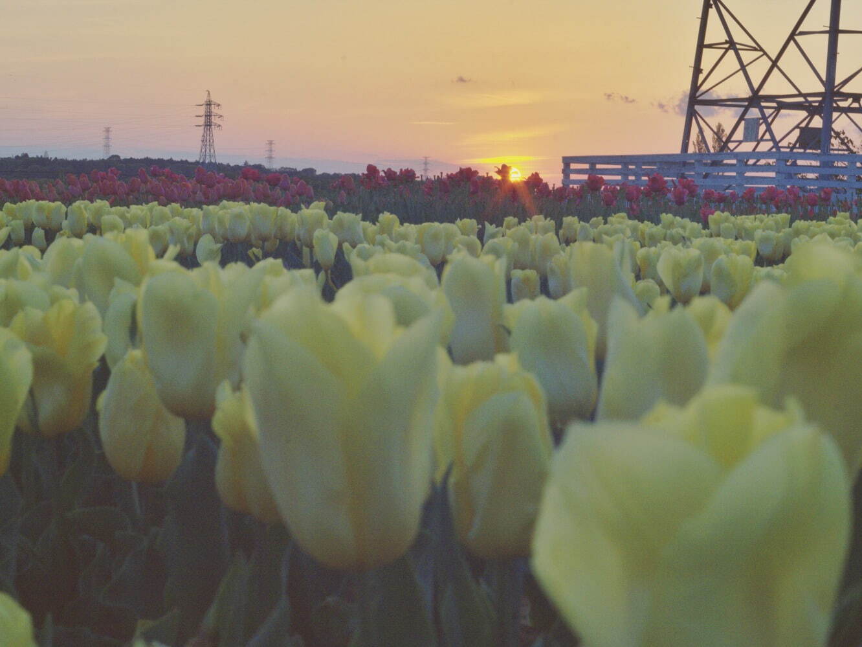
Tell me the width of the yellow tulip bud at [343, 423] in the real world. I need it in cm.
4.2
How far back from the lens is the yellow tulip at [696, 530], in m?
0.253
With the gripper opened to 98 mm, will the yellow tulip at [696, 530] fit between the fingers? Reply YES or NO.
YES
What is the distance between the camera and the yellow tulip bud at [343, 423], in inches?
13.3
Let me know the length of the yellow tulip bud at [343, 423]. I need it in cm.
6.9
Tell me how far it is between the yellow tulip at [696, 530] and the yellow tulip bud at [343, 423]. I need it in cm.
11.1
